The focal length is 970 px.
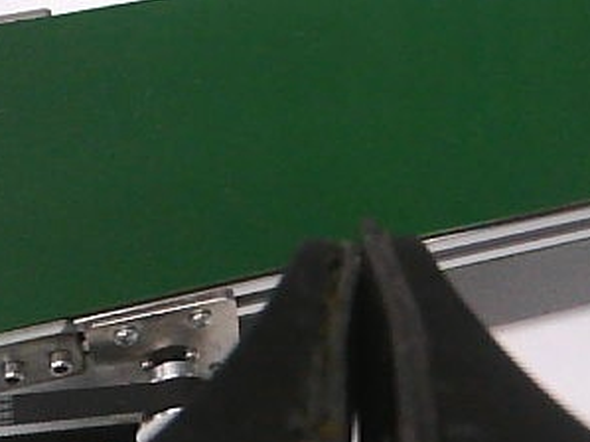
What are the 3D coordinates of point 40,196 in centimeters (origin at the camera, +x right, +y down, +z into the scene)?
(-9.2, -1.0, 36.0)

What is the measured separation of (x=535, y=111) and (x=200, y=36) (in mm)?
143

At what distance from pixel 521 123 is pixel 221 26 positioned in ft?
0.438

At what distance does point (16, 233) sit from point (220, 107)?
0.088 m

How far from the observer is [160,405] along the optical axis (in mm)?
336

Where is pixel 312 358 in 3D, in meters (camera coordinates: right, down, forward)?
(0.002, 0.012, 0.090)

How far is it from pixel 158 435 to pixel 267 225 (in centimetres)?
27.0

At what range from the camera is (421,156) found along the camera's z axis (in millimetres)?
362

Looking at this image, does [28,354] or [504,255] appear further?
[504,255]

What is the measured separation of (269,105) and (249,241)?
2.51 inches

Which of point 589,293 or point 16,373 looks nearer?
point 16,373

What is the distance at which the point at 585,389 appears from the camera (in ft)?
1.242

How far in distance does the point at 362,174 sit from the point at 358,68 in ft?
0.179

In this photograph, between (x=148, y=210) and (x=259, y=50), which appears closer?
(x=148, y=210)

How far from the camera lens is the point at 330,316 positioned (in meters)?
0.098

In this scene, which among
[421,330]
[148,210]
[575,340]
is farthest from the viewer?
[575,340]

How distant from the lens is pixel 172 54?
0.399 m

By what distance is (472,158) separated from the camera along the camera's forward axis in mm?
360

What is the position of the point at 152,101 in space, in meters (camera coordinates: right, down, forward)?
(-0.056, -0.047, 0.385)

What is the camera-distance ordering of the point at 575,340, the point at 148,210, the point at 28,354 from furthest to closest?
the point at 575,340
the point at 148,210
the point at 28,354

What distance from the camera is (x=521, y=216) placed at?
13.56 inches

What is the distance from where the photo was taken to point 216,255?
13.45 inches

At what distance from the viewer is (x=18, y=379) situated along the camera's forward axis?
0.332 m
